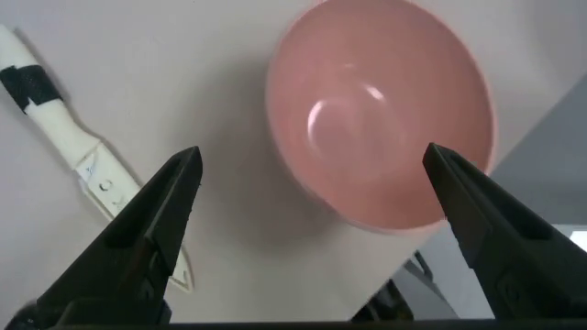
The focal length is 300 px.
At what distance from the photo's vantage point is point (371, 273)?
0.773 feet

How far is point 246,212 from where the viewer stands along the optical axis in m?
0.219

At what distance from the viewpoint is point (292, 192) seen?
230 millimetres

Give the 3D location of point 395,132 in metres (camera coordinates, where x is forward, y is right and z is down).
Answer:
(0.232, 0.081, -0.028)

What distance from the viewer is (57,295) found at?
0.211 feet

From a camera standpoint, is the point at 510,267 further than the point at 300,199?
No

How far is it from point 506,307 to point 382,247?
0.166 metres

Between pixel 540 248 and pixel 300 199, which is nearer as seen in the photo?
pixel 540 248

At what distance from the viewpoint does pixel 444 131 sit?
0.680ft

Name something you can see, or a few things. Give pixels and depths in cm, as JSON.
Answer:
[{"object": "white knife", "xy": [70, 146], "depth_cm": 18.7}]

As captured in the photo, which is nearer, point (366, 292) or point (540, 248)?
point (540, 248)

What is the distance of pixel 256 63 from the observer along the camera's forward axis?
9.53 inches

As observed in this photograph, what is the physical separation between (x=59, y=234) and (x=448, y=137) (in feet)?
0.859

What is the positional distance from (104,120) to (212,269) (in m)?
0.127

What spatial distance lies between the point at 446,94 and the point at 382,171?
69mm

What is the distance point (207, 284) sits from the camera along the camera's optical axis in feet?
0.668

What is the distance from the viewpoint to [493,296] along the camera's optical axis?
0.083 meters

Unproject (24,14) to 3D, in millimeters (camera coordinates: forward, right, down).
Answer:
(205, -183, -106)
